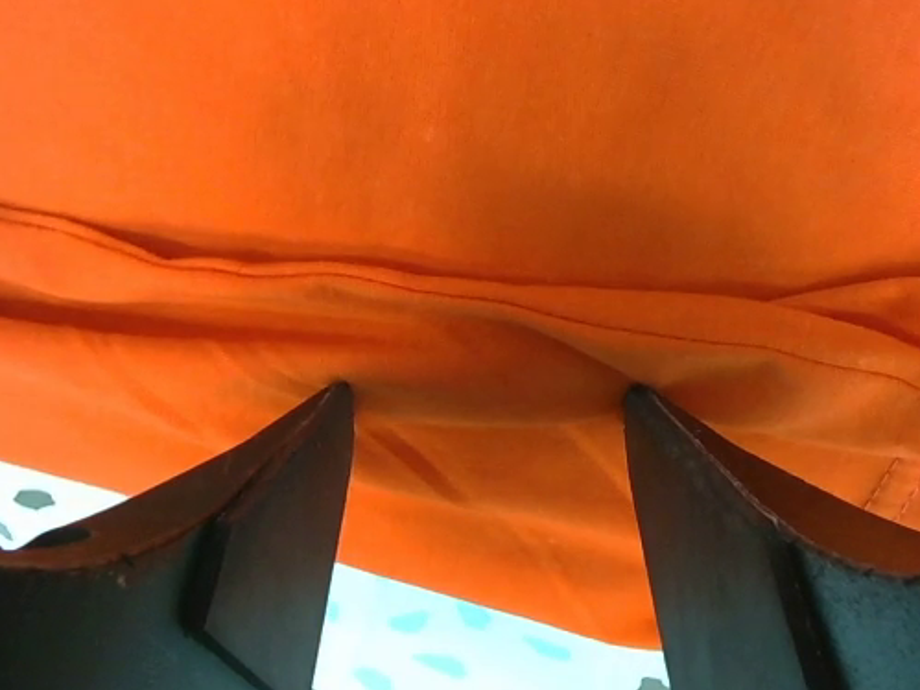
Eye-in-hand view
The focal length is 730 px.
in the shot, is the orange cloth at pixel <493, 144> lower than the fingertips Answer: No.
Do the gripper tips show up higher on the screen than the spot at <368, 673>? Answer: Yes.
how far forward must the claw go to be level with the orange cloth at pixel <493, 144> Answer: The orange cloth at pixel <493, 144>: 22 millimeters.
